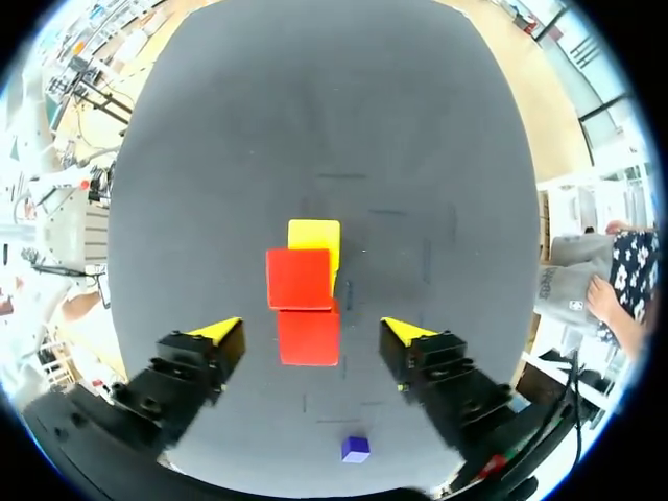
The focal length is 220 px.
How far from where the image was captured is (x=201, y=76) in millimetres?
227

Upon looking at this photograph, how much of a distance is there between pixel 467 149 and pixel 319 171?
0.186 meters

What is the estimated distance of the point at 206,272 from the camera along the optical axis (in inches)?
8.86

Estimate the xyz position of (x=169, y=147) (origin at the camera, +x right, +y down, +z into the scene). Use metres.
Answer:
(-0.205, -0.131, 0.229)

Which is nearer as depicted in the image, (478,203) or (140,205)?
(478,203)

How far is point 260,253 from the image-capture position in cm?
22.2

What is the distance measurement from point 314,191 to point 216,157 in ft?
0.413

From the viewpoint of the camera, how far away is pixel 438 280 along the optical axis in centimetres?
21.4

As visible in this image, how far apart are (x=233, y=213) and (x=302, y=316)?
161mm

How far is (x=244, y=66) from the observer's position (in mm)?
224

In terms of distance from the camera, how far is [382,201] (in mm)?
216

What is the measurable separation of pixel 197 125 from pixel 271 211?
16.4cm

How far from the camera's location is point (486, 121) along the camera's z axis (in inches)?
8.15

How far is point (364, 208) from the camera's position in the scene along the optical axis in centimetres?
21.7

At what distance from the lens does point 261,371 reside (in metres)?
0.222

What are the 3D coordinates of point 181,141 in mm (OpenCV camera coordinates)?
(-185, -136, 228)

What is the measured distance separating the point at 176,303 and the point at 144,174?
0.617 ft

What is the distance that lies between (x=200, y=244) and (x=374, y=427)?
0.325 m

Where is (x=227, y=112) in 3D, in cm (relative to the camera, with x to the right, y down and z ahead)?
(-11.7, -16.5, 22.4)
